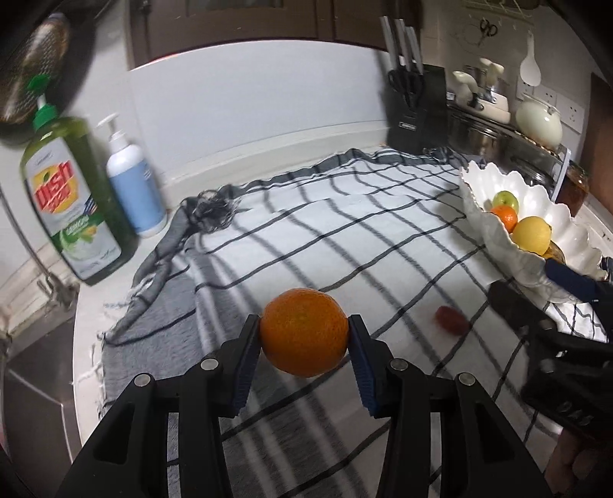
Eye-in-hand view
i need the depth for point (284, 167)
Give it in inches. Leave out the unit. 15.9
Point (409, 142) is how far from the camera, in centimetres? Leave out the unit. 44.0
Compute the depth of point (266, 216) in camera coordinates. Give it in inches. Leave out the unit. 11.7
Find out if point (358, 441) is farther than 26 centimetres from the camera Nope.
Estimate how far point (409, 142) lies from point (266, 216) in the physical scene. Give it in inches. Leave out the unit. 14.9
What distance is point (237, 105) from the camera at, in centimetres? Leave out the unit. 31.3
